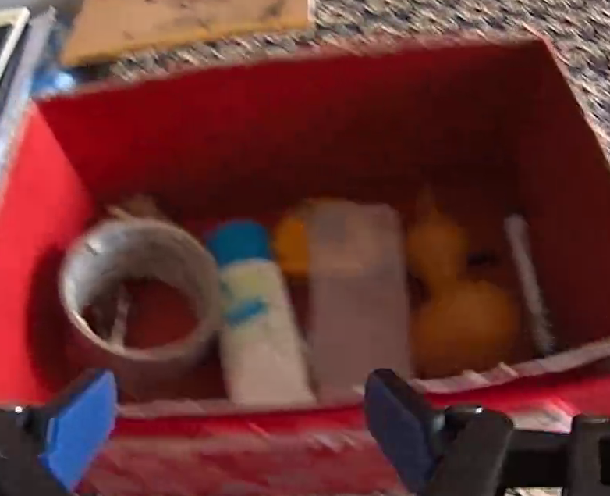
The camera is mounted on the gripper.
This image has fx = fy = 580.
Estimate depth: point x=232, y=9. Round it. 0.52 m
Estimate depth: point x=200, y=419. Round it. 0.18 m
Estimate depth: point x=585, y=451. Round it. 0.08 m
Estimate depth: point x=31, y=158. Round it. 0.29 m
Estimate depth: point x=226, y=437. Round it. 0.18 m
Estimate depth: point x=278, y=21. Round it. 0.50 m
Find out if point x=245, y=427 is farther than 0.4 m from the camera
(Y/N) N
